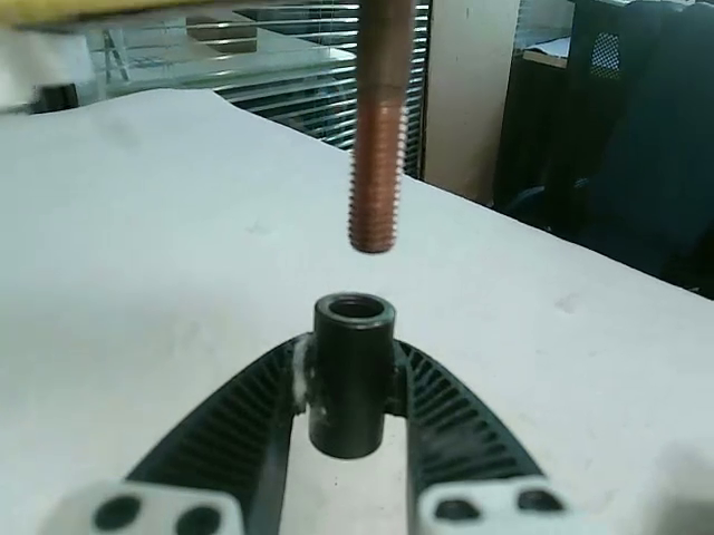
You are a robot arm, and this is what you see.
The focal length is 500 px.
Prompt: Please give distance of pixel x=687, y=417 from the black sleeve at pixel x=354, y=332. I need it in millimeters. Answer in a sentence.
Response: In the real scene, pixel x=687, y=417 and the black sleeve at pixel x=354, y=332 are separated by 277 mm, point to point.

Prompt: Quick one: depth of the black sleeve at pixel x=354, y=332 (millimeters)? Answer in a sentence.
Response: From where the picture was taken, the black sleeve at pixel x=354, y=332 is about 118 mm away.

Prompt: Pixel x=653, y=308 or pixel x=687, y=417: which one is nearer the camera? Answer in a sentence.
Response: When pixel x=653, y=308 and pixel x=687, y=417 are compared by distance to the camera, the closer is pixel x=687, y=417.

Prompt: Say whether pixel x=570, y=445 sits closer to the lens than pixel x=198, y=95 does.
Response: yes

